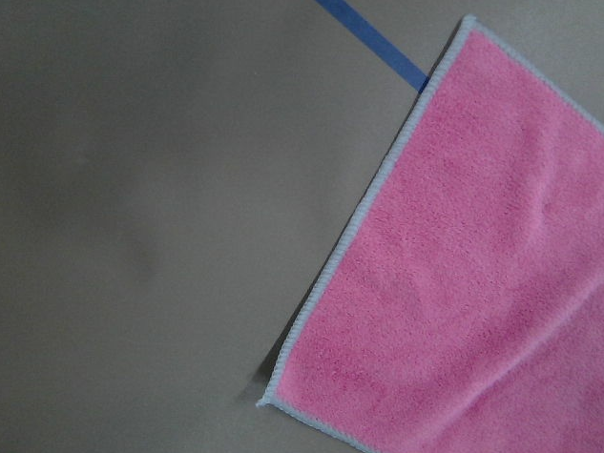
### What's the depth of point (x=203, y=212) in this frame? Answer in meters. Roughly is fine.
about 0.23 m

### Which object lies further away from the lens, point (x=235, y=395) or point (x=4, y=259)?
point (x=235, y=395)

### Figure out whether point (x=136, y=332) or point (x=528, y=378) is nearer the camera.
point (x=136, y=332)

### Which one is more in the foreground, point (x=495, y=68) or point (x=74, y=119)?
point (x=74, y=119)

